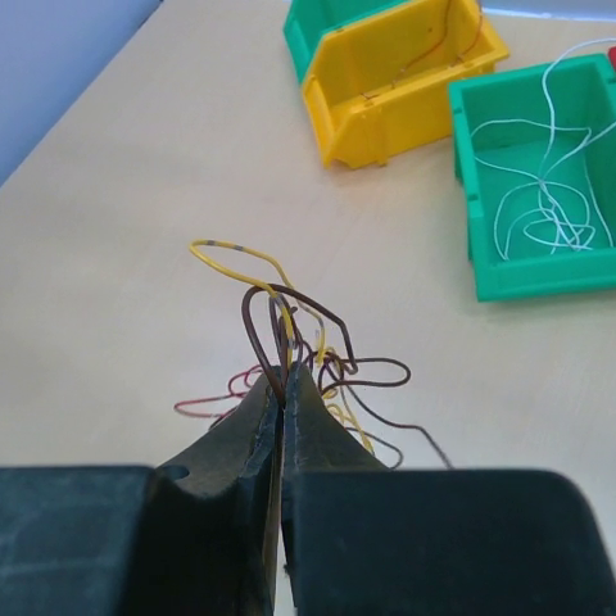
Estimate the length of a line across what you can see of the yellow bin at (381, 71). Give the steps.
Actual size ≈ 18.3 cm
Edges: (311, 116), (500, 39)
Size in pixels = √((500 − 311)² + (116 − 39)²) = 204 px
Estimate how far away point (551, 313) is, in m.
0.385
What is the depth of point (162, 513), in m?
0.035
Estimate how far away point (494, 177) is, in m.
0.450
